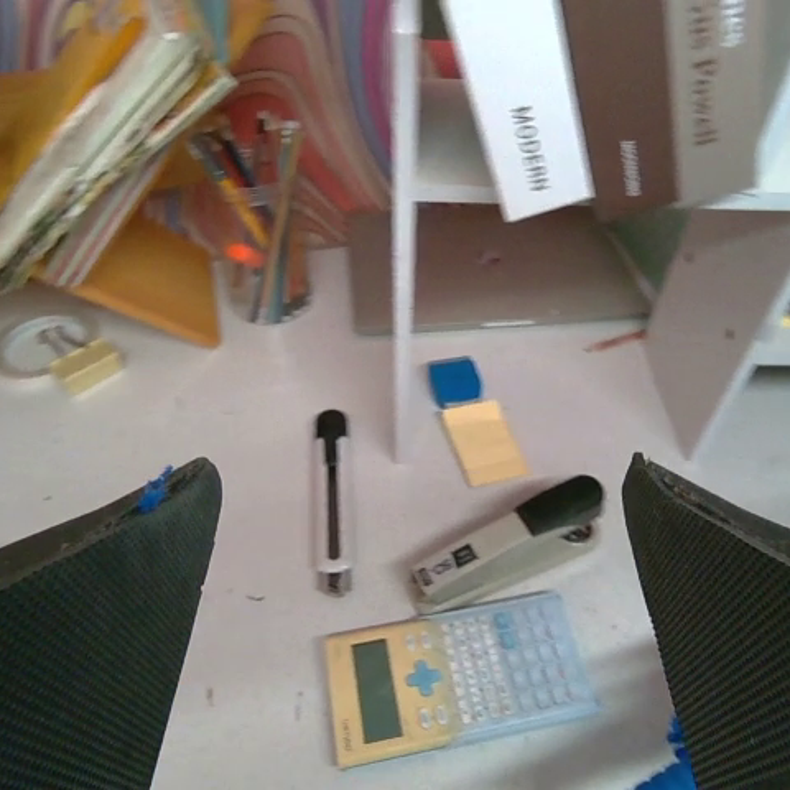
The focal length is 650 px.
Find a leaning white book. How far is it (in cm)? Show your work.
Position in the image: (535, 99)
Endpoints: (472, 113), (573, 84)
Apparent size = √((573 − 472)² + (113 − 84)²) = 105 px
Physical size ≈ 4.5 cm
Distance = focal length × physical size / apparent size = 650 × 4.5 / 105 = 27.9 cm
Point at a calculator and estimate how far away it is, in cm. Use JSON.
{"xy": [461, 678], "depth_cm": 39.9}
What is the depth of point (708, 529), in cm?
10.2
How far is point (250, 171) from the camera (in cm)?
57.4
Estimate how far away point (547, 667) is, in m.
0.40
